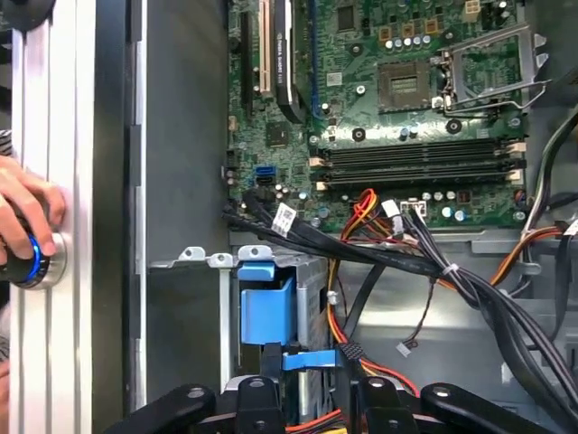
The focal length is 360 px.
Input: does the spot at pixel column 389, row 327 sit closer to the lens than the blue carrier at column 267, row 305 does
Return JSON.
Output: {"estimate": false}
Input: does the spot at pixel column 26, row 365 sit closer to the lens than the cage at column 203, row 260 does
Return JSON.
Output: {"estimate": false}
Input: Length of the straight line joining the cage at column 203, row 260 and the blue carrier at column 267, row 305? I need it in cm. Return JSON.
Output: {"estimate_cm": 4}
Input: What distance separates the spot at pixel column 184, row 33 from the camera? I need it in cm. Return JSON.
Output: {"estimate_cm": 26}
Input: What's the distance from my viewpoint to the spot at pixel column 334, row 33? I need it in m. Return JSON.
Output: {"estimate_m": 0.31}
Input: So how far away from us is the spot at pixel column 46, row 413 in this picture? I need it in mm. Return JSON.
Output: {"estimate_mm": 397}
